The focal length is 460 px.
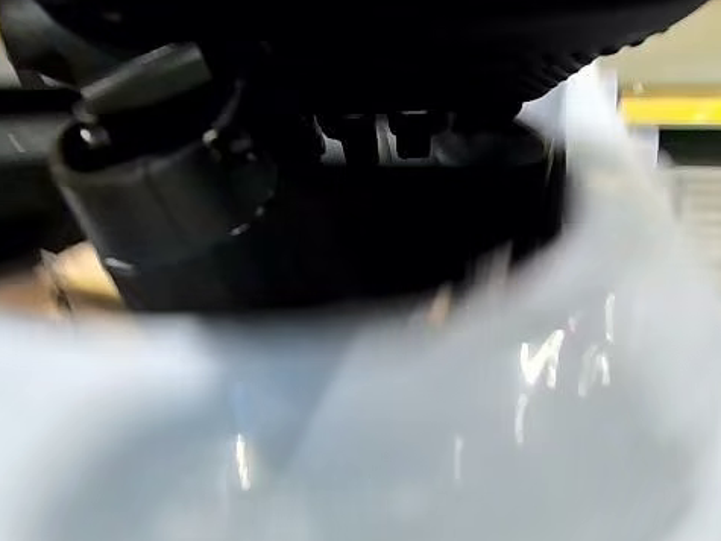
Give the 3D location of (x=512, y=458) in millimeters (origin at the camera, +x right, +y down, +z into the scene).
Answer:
(40, 49, 119)

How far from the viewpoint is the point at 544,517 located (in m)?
0.120

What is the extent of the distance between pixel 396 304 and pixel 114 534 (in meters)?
0.056

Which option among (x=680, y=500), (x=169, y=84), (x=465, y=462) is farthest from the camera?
(x=680, y=500)

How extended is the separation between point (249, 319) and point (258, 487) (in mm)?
27

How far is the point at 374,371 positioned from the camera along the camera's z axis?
0.076 meters

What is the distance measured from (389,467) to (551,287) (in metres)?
0.057

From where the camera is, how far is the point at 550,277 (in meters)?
0.102

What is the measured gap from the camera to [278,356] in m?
0.074

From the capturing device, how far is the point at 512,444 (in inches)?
4.74

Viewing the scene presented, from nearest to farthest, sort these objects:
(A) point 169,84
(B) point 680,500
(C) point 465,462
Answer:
(A) point 169,84, (C) point 465,462, (B) point 680,500

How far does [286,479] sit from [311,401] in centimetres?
1.2

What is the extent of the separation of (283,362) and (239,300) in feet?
0.046

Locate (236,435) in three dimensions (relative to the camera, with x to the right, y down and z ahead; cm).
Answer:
(-2.0, 2.6, 7.4)

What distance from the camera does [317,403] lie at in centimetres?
7.4

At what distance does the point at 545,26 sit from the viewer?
0.048m

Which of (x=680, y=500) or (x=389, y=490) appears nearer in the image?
(x=389, y=490)

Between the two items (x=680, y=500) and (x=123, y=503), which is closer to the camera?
(x=123, y=503)

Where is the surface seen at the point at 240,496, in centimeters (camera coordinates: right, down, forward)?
(-1.9, 3.5, 7.1)

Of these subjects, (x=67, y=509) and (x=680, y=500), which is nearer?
(x=67, y=509)

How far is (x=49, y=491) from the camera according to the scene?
0.077 m

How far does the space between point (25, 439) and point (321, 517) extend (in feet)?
0.182

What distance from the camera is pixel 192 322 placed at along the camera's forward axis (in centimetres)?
6.7
